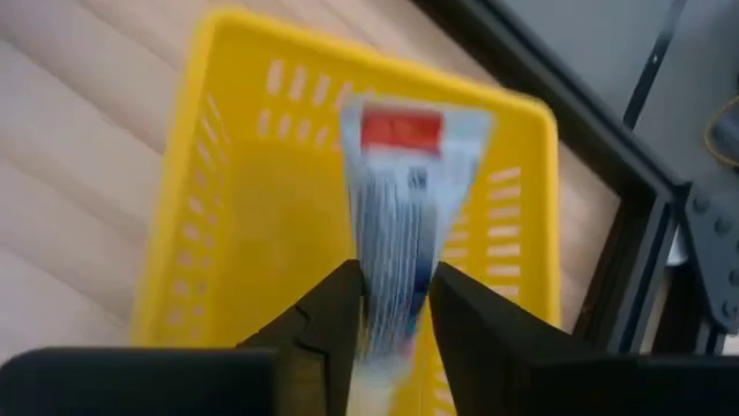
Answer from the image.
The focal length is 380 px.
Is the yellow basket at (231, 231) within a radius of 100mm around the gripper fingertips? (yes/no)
Yes

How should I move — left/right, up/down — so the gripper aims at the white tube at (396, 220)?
3mm left; 21mm up

